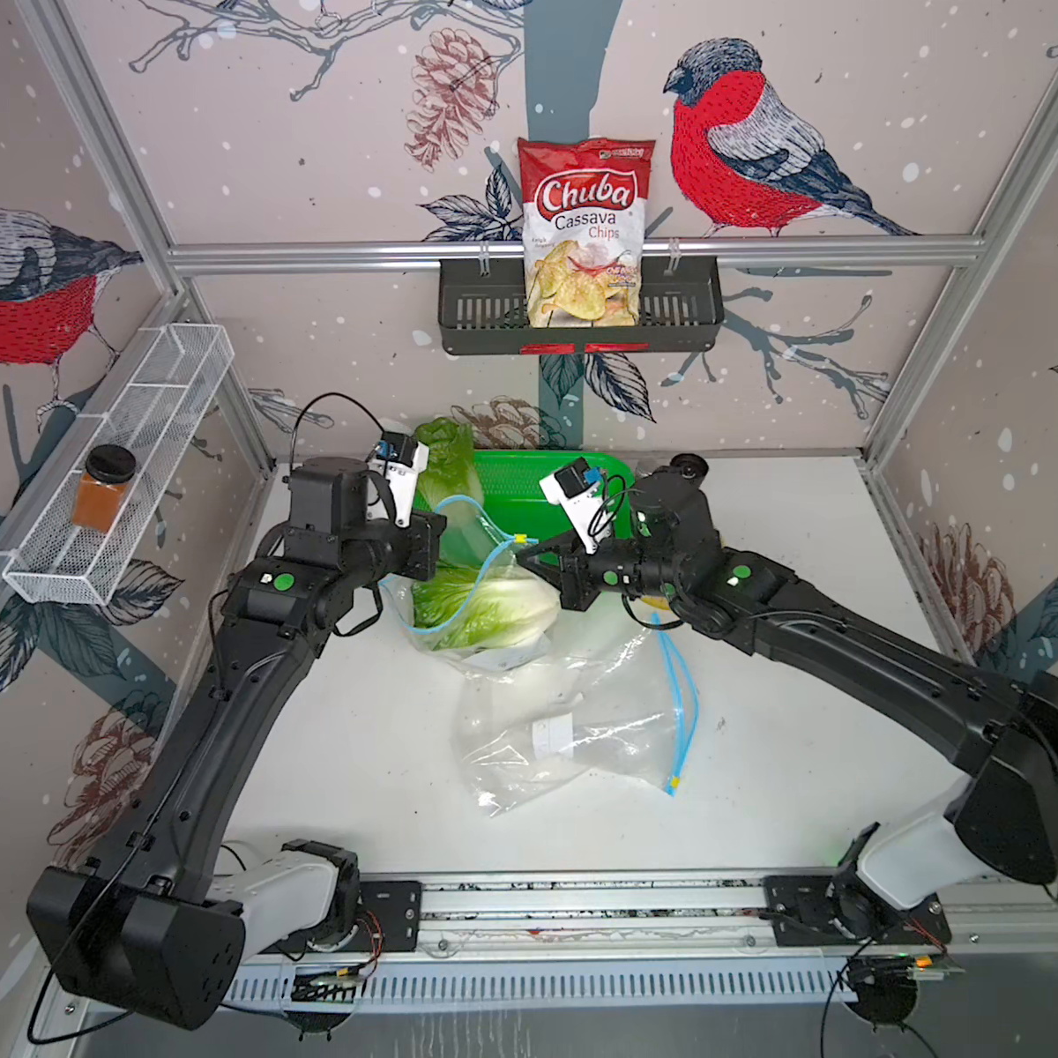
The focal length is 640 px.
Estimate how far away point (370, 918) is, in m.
0.737
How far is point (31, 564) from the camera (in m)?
0.668
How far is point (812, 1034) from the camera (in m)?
0.675
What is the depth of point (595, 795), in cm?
84.2
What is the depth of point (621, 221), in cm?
86.1
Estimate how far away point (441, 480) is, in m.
1.028
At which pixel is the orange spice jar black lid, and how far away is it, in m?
(100, 496), 0.684 m
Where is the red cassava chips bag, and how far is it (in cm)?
(582, 204), 86.6 cm
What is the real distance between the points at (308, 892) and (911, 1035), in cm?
64.6
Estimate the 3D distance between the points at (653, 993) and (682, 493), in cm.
56.2
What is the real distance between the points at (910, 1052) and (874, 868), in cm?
23.1
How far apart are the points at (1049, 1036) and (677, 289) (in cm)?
98.4
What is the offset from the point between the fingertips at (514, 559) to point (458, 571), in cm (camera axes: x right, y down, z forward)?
-6.8, 1.8, 3.8
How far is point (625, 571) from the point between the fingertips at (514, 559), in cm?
14.4
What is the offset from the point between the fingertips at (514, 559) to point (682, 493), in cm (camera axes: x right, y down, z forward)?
15.7, -7.1, -14.8
